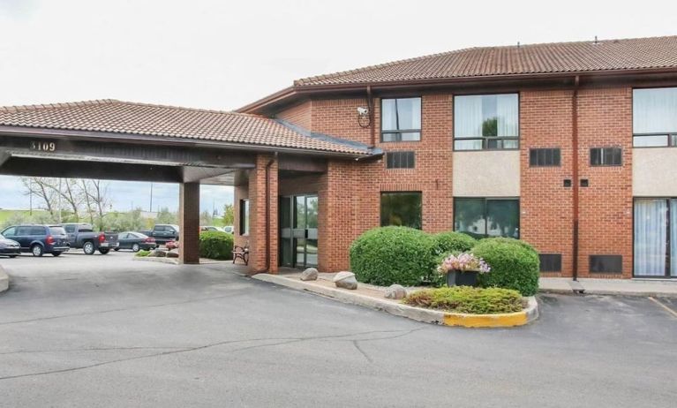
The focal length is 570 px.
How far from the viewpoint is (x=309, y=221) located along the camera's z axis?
58.0 ft

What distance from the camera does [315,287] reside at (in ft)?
41.6

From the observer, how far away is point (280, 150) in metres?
15.1

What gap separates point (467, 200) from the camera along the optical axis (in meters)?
16.5

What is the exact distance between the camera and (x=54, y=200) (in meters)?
54.1

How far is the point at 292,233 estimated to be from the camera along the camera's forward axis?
18469 millimetres

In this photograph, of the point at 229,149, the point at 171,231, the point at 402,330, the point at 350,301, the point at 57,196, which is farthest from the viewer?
the point at 57,196

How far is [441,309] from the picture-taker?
9.80 meters

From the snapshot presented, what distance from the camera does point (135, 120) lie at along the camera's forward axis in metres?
15.0

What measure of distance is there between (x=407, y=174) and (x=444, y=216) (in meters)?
1.64

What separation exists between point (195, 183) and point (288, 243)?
537cm

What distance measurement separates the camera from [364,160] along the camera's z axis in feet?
55.3

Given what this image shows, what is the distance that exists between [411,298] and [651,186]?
9.08 meters

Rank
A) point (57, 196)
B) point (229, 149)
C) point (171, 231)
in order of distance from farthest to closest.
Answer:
point (57, 196), point (171, 231), point (229, 149)

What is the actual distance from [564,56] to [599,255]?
666 cm

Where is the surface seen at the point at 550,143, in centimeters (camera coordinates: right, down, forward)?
(596, -170, 1594)

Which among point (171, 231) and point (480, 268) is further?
point (171, 231)

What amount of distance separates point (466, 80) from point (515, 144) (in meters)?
2.32

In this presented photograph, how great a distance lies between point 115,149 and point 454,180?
9162mm

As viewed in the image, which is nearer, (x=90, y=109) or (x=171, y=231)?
(x=90, y=109)

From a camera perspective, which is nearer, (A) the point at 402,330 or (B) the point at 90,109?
(A) the point at 402,330

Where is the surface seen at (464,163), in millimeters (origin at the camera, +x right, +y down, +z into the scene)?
(3642, -1159, 16359)

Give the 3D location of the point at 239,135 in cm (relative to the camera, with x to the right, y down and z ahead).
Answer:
(-269, -186, 1545)
